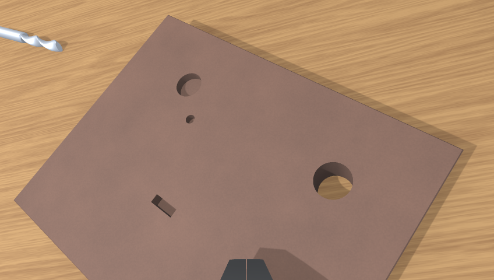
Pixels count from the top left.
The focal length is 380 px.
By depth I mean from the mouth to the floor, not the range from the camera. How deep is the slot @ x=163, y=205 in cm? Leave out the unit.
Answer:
0.7
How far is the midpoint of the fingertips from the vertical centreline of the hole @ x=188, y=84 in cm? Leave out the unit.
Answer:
10.5
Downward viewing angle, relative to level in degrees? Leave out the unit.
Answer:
61
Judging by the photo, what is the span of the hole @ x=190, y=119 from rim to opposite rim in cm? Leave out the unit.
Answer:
0.5
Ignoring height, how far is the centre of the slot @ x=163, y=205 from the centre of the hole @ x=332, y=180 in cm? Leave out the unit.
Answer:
8.3
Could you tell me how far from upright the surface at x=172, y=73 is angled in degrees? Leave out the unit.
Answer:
90
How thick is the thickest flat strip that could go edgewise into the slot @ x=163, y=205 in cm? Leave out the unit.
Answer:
0.5
